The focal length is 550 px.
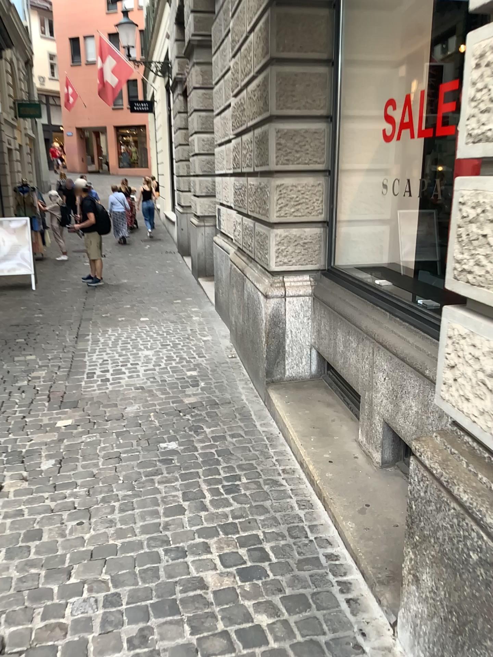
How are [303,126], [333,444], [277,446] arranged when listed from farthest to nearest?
[303,126] > [277,446] > [333,444]

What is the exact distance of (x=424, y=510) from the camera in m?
1.50

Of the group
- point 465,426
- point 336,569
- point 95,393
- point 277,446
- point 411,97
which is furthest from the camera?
point 95,393

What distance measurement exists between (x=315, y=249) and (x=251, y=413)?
115 centimetres

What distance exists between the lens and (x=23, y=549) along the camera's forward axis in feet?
7.12

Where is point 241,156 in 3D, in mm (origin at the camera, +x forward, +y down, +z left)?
(3990, -1205, 30)

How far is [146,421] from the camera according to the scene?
3.48 meters

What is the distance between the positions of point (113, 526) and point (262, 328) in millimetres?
1801

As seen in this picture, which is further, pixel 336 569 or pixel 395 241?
pixel 395 241

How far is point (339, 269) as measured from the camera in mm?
3582

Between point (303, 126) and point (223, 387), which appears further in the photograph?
point (223, 387)

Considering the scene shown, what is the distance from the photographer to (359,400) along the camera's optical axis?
9.67 feet

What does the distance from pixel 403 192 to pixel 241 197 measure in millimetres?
1196

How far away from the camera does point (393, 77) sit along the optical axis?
3449 mm

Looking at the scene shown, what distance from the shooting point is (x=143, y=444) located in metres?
3.15

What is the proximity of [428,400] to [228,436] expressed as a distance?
1368mm

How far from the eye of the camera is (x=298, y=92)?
3301 millimetres

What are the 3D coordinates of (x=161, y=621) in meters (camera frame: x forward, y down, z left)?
(1.79, 0.98, 0.27)

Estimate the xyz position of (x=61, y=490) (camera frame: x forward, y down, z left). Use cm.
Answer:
(264, 82, 89)

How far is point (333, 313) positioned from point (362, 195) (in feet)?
2.90

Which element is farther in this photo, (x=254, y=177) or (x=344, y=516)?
(x=254, y=177)

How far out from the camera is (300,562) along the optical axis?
2076mm

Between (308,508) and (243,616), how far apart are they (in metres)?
0.71
